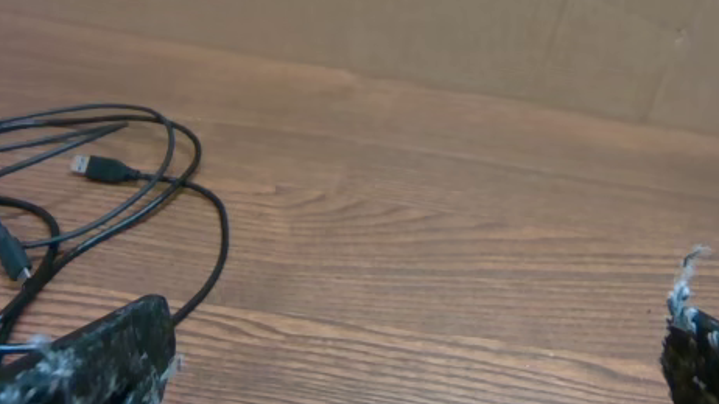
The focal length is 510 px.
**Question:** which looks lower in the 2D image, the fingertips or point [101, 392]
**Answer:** point [101, 392]

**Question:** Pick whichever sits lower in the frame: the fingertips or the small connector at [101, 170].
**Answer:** the fingertips

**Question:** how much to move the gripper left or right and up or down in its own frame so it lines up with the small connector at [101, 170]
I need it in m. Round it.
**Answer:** left: 0.23 metres / down: 0.10 metres

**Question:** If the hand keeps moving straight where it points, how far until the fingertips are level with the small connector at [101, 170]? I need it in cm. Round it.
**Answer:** about 25 centimetres

